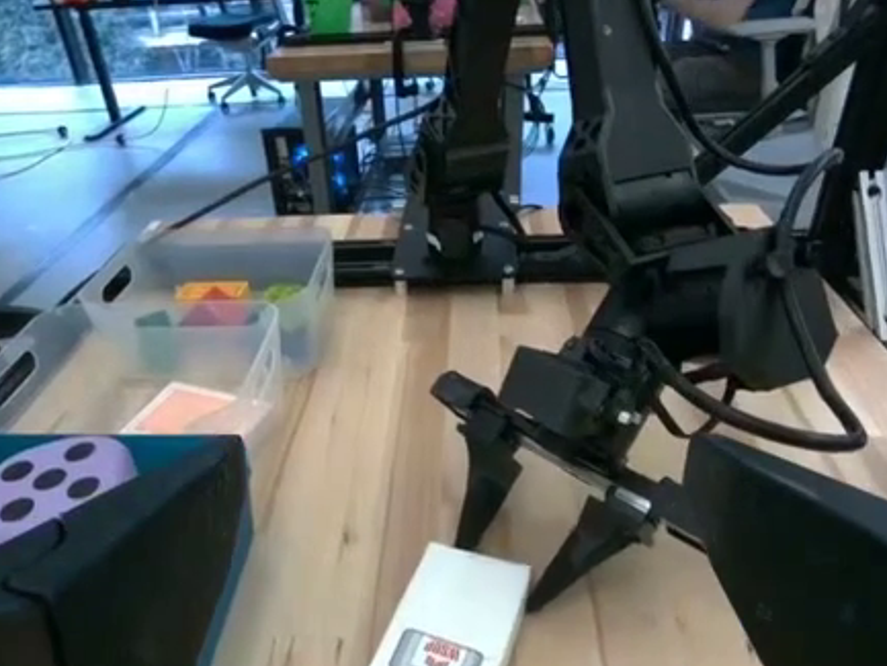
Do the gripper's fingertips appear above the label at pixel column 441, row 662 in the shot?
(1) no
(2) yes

(2) yes

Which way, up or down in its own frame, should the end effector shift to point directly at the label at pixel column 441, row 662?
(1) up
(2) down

(2) down

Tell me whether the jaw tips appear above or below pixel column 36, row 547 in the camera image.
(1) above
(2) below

(1) above

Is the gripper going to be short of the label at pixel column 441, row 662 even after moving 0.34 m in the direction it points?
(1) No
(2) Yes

(1) No

